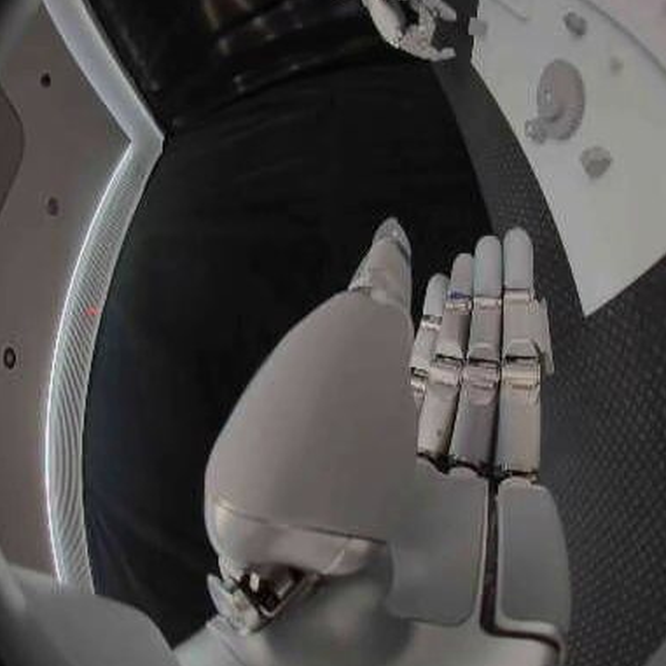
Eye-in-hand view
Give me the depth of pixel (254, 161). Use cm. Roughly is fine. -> It's roughly 104 centimetres from the lens.
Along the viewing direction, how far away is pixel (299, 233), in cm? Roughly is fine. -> Roughly 81 centimetres.
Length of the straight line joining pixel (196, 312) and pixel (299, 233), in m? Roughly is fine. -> About 0.46 metres, straight-line.
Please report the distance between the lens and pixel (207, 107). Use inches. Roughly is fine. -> It's 56 inches away.
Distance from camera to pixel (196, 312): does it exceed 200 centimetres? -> No.
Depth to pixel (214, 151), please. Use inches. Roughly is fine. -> I'd say 48 inches.
